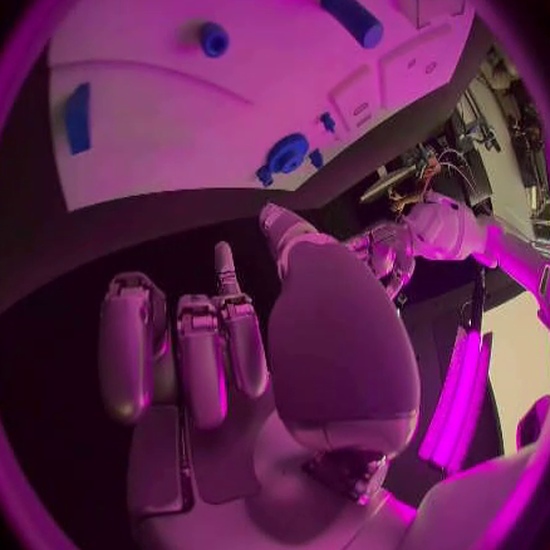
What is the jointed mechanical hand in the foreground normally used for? Grasping and manipulating objects
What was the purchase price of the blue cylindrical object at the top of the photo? The photo does not show the purchase price of that object, so I cannot tell.
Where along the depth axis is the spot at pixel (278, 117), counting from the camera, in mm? Approximately 148 millimeters
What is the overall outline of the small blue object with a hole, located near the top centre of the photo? Round, like a ring
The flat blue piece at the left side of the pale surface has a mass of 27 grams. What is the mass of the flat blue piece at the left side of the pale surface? The flat blue piece has a mass of 27 grams.
